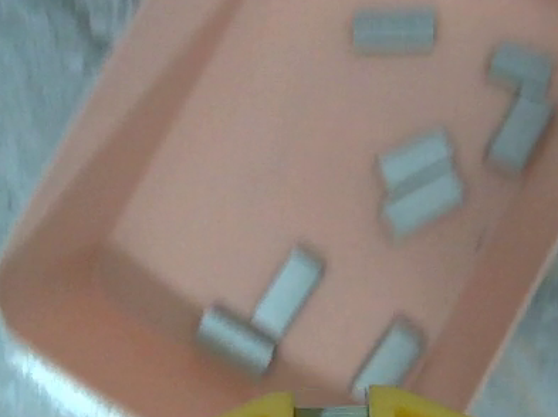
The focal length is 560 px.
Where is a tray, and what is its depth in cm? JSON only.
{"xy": [83, 280], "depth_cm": 18.8}
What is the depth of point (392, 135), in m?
0.19
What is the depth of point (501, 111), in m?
0.19
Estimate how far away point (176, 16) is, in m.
0.17
